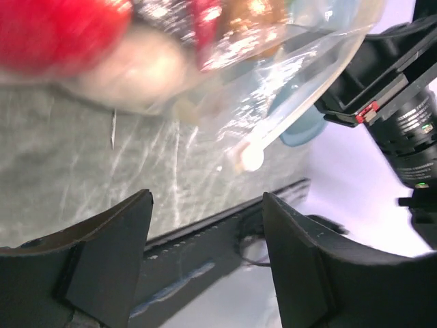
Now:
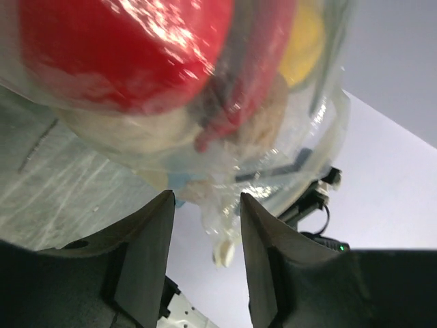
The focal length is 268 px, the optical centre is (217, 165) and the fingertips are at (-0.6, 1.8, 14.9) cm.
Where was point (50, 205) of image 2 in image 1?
[161, 170]
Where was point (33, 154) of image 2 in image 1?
[113, 132]
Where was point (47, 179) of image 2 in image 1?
[142, 150]
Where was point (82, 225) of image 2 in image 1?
[214, 184]
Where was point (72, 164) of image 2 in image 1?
[159, 133]
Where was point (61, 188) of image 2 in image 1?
[163, 155]
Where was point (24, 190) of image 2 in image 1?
[127, 161]
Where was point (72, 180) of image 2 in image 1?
[170, 146]
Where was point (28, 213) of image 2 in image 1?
[144, 178]
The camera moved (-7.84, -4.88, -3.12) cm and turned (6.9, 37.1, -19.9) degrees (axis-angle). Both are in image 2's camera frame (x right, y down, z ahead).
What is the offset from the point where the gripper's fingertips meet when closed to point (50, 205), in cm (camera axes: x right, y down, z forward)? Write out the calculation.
In image 1: (161, 170)
Lens distortion: small
With the camera's turn undone = (161, 170) rotated by (-6.9, -37.1, 19.9) degrees = (-91, 143)
Parallax in x = -91 - 50 = -141 px
Pixels from centre = -91 - 217 = -308 px
Depth = (focal length · move right - pixels from centre · move ahead) / parallax = (268 · (-7.84) - (-308) · (-3.12)) / (-141) = (-2101.12 - 960.96) / (-141) = -3062.08 / (-141) = 21.7 cm
Right of the camera ≈ -13.7 cm
Down from the camera ≈ 3.2 cm
Offset = (right, down, depth) - fingertips = (-13.7, 3.2, 21.7) - (-0.6, 1.8, 14.9) = (-13.1, 1.4, 6.8) cm
Between the fingers? no
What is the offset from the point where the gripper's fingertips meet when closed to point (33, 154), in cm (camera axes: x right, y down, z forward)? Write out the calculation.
In image 1: (113, 132)
Lens distortion: small
With the camera's turn undone = (113, 132) rotated by (-6.9, -37.1, 19.9) degrees = (-169, 53)
Parallax in x = -169 - 33 = -202 px
Pixels from centre = -169 - 217 = -386 px
Depth = (focal length · move right - pixels from centre · move ahead) / parallax = (268 · (-7.84) - (-386) · (-3.12)) / (-202) = (-2101.12 - 1204.32) / (-202) = -3305.44 / (-202) = 16.4 cm
Right of the camera = (x - centre x) · depth / focal length = (33 - 217) · 16.4 / 268 = -11.3 cm
Down from the camera = (y - centre y) · depth / focal length = (154 - 165) · 16.4 / 268 = -0.7 cm
Offset = (right, down, depth) - fingertips = (-11.3, -0.7, 16.4) - (-0.6, 1.8, 14.9) = (-10.7, -2.5, 1.5) cm
Between the fingers? no
